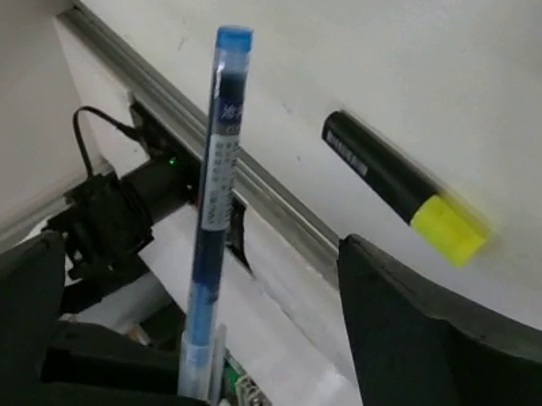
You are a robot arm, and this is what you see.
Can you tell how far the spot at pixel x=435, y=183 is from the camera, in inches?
11.0
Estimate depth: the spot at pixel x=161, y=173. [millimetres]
531
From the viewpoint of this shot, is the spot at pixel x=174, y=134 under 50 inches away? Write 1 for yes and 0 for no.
1
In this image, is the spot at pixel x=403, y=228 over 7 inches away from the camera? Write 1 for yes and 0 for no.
1
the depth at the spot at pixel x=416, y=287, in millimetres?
105
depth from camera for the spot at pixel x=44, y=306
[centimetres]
13.0
